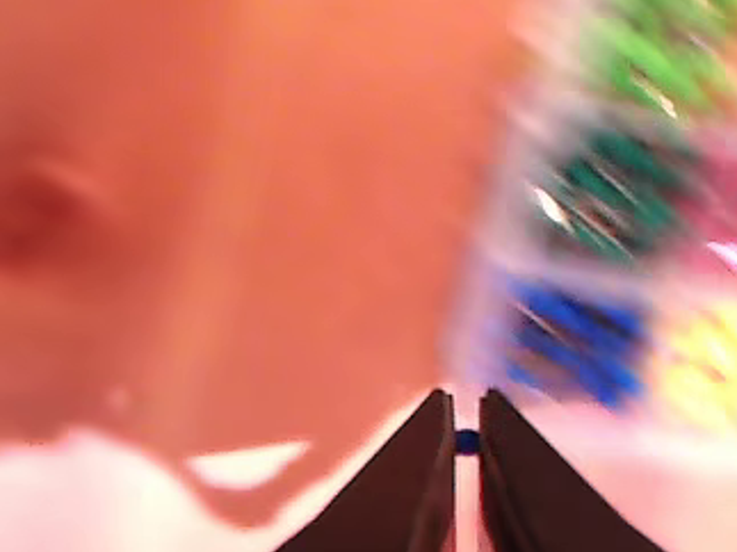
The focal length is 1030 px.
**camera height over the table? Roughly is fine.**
6 in

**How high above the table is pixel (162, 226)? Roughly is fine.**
0 in

